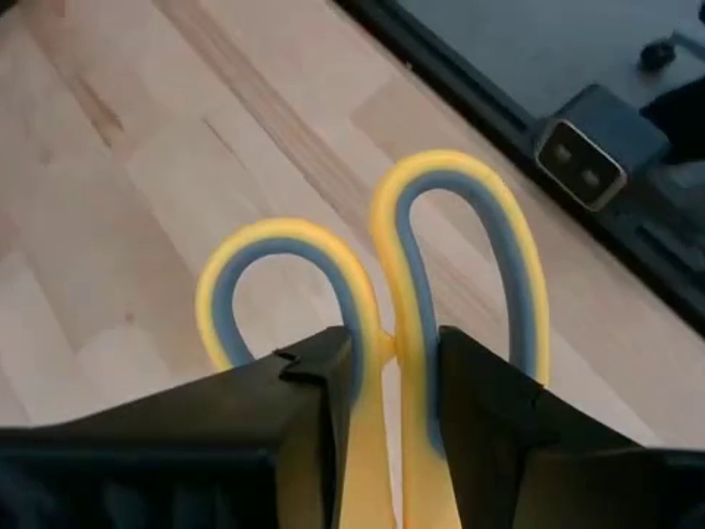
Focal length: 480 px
The actual distance between the spot at (548, 401) and the scissors at pixel (370, 318) is close to 37 mm.
The camera is separated from the scissors at pixel (370, 318) by 97 mm.
The distance from the camera to the spot at (542, 410) is 68 mm.
Of the spot at (149, 221) and the spot at (575, 269), the one farther from the camera is the spot at (149, 221).
Between the spot at (542, 410) and the spot at (149, 221), the distance is 294 mm.
The distance from the camera to the spot at (669, 155) is 218 mm.
The distance from the camera to the spot at (573, 222) comes out to 264 mm.
In this image, the depth of the spot at (610, 398) is roughly 238 mm.
